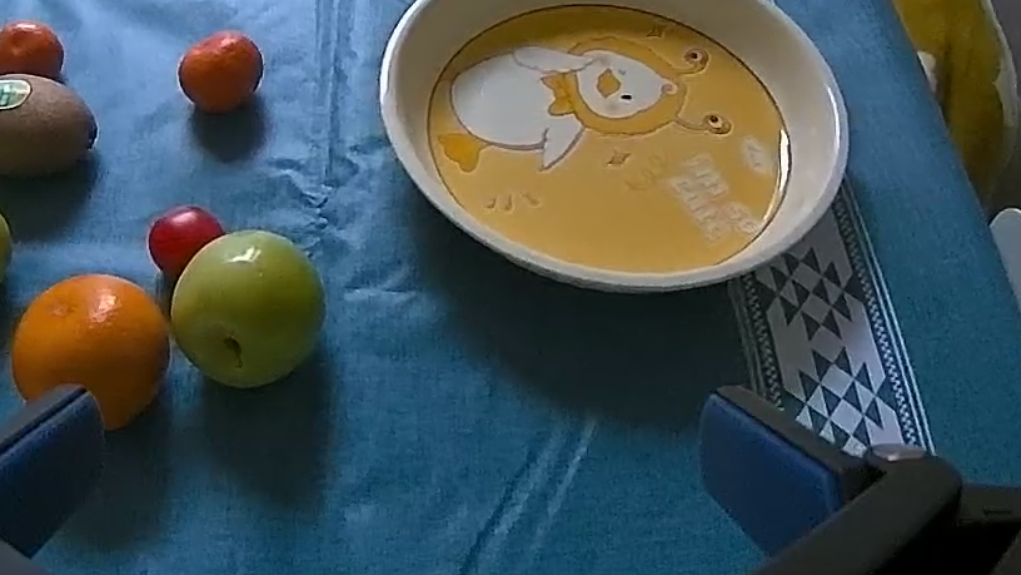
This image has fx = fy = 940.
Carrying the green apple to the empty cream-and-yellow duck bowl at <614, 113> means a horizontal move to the right in the frame.
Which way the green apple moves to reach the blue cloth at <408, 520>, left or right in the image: right.
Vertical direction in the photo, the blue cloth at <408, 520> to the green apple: up.
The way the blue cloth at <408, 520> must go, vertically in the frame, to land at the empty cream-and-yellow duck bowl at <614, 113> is up.
